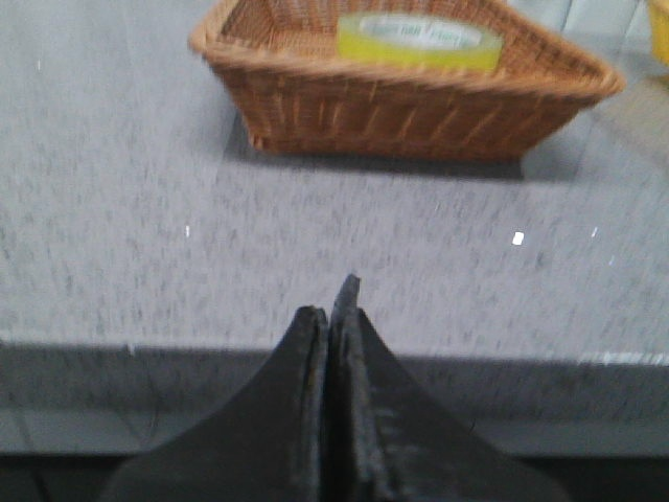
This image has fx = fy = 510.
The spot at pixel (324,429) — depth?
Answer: 3.8 in
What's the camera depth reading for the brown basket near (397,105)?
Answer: 10.9 in
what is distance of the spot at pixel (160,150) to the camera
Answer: 11.9 in
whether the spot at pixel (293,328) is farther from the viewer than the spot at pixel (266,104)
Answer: no
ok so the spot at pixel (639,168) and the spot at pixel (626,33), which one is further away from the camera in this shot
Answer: the spot at pixel (626,33)
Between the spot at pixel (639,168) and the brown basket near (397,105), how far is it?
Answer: 7.1 in
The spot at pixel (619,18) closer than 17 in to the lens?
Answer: no
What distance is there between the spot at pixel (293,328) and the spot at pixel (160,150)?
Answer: 8.9 in
